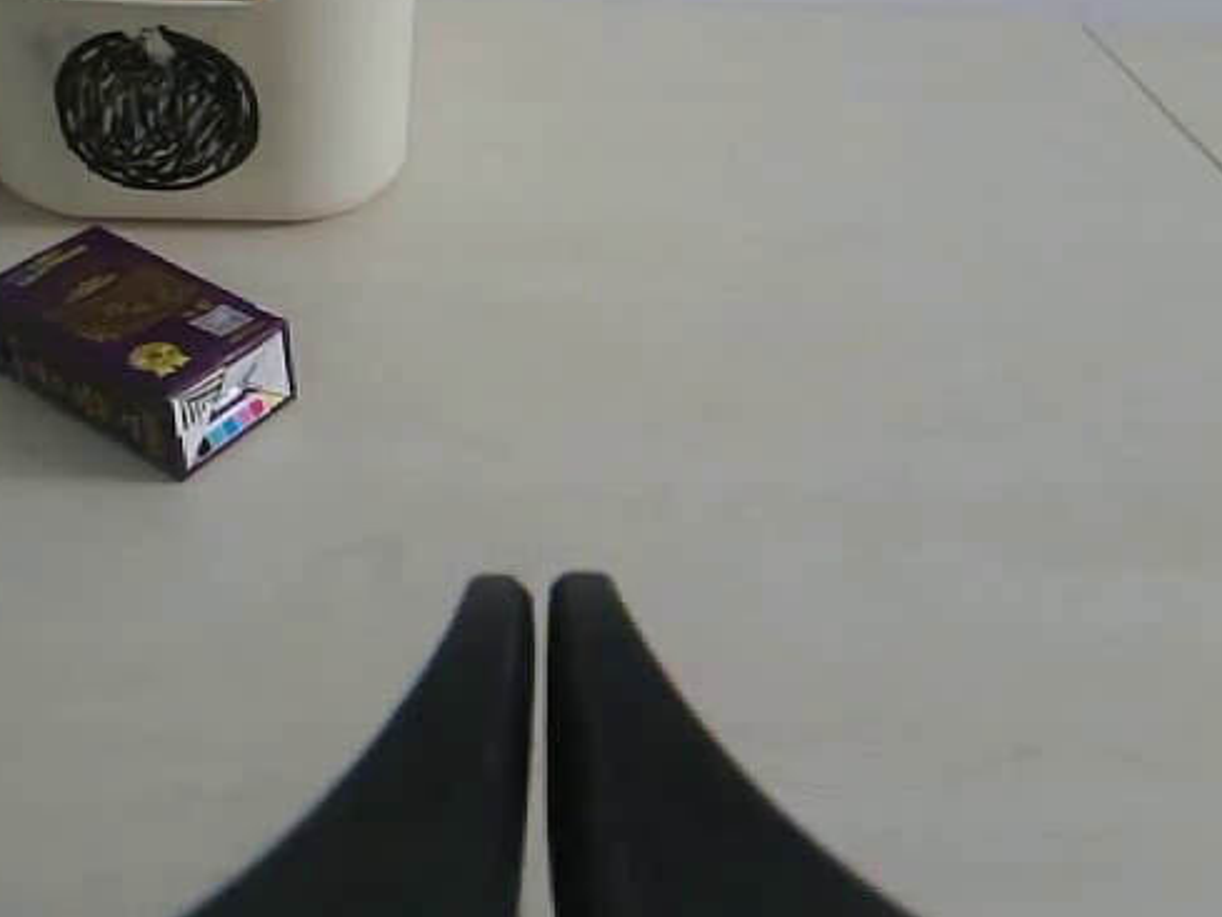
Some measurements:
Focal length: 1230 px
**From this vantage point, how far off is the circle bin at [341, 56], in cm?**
43.3 centimeters

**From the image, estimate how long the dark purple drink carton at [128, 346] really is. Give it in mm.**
94 millimeters

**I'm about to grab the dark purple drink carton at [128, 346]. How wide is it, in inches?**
2.2 inches

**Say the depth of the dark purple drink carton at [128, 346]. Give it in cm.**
36.4 centimeters

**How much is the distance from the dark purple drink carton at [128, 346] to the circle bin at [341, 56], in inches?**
5.2 inches

